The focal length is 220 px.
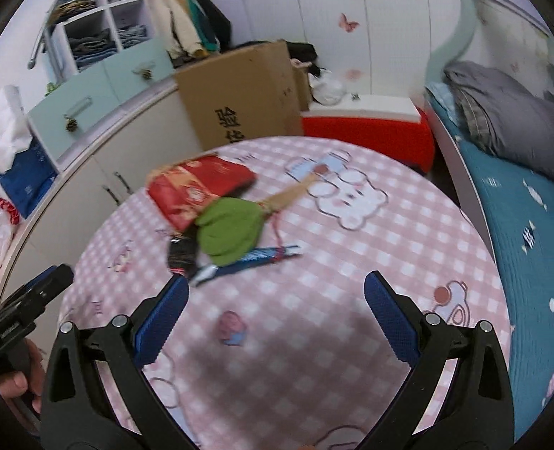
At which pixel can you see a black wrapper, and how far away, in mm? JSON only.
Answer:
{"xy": [183, 255], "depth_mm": 202}

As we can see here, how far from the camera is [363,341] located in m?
0.136

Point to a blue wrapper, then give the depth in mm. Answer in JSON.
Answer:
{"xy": [254, 260], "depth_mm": 190}

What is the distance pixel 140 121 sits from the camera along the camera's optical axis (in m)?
0.687

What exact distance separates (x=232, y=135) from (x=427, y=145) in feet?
3.392

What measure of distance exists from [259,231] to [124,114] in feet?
3.009

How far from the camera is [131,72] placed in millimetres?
619

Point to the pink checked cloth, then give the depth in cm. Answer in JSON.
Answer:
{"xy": [346, 278], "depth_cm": 17.1}

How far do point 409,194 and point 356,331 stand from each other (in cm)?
15.6

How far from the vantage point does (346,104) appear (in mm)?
1076

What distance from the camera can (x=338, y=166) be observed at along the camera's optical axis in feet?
0.850

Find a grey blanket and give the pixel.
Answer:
(507, 110)

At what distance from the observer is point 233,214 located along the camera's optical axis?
0.665ft

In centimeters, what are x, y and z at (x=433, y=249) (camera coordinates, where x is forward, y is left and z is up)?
(16.3, -14.2, -2.4)

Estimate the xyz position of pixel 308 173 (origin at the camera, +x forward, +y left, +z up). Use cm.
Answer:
(26.3, -3.8, 6.3)

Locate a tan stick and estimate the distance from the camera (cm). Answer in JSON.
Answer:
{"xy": [293, 196], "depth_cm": 24.3}

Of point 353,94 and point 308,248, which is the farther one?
point 353,94

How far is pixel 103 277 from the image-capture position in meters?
0.226

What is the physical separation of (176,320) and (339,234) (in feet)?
0.511

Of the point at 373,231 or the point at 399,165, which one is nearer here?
the point at 373,231

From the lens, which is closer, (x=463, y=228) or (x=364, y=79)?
(x=463, y=228)

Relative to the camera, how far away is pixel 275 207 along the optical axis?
0.231m

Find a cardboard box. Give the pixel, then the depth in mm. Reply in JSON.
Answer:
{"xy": [240, 100], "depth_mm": 771}
